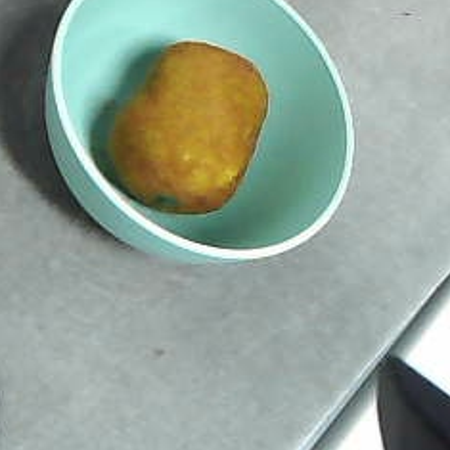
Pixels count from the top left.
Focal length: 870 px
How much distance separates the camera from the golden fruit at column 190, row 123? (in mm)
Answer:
It's 314 mm away.
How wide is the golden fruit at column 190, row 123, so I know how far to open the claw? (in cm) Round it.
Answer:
About 5 cm, judging by the image.
